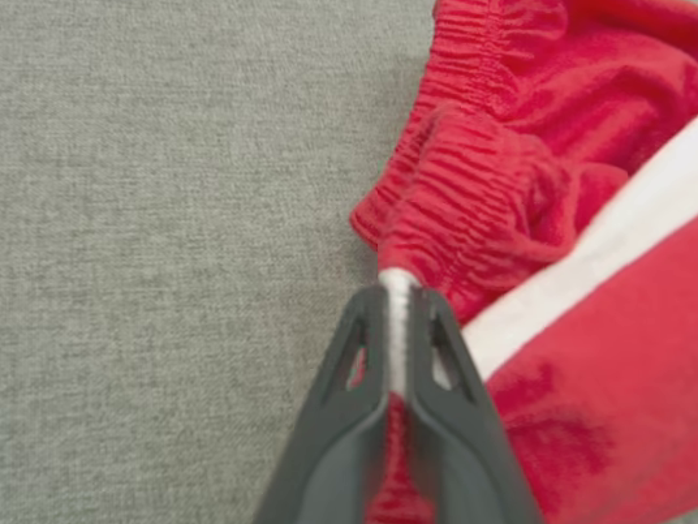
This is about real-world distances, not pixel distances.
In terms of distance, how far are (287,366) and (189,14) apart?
0.418 ft

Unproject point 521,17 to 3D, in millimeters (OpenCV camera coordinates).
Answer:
(50, -70, 181)

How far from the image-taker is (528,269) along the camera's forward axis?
4.74 inches

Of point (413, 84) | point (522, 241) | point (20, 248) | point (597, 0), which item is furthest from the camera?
point (413, 84)

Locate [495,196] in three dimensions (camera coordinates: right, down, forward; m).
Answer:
(0.028, -0.013, 0.121)

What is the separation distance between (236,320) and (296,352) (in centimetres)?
1.6

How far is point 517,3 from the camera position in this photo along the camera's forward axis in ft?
0.594

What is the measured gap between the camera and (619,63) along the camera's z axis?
180 mm

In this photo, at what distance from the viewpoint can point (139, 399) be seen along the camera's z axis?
0.447 feet

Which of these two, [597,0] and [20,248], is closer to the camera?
[20,248]

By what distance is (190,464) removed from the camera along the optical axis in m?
0.131

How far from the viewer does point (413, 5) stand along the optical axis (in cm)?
23.9

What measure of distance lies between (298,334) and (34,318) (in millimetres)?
58

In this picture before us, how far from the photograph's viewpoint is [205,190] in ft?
0.553

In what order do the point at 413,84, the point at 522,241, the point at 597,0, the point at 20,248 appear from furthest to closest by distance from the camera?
the point at 413,84 → the point at 597,0 → the point at 20,248 → the point at 522,241

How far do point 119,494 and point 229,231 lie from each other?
0.221ft

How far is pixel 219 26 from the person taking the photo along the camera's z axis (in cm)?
20.8

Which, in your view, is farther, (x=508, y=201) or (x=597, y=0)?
(x=597, y=0)

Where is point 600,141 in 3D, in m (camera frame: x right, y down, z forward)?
(0.070, -0.034, 0.173)

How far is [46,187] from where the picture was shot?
16.0 centimetres

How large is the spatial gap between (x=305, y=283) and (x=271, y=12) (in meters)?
0.110

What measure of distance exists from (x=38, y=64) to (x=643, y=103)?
0.174 m
